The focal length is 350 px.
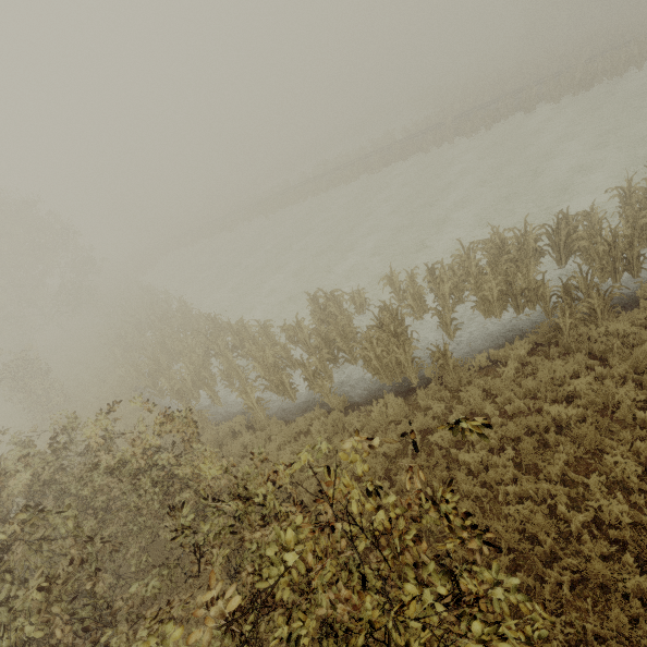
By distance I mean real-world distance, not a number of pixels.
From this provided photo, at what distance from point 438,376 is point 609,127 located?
63.7 feet

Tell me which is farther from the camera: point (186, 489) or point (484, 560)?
point (186, 489)

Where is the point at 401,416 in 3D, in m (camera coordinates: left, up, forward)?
(-1.92, -2.30, 8.73)

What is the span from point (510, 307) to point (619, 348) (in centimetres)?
330

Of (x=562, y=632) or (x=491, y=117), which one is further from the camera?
(x=491, y=117)

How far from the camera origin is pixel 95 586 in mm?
5149

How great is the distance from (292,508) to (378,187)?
29.5 metres

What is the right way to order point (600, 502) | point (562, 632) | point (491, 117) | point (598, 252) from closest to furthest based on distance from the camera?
point (562, 632)
point (600, 502)
point (598, 252)
point (491, 117)

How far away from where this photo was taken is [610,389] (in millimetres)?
6927

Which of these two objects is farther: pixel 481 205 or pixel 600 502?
pixel 481 205

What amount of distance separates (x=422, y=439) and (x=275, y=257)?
2079 cm

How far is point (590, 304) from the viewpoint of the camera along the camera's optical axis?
8796 mm

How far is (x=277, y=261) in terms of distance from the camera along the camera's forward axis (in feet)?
83.6

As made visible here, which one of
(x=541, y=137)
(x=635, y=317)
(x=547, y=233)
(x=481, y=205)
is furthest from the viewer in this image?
(x=541, y=137)

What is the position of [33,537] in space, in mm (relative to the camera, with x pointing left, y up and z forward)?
(4634, -3409, 5475)

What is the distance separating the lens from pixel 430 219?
19.7 meters

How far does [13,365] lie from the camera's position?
16464 millimetres

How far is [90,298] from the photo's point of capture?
2752cm

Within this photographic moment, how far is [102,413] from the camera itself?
21.7 ft

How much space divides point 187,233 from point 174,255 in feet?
16.1

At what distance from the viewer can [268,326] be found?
14439 millimetres

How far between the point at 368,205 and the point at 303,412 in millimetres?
20499
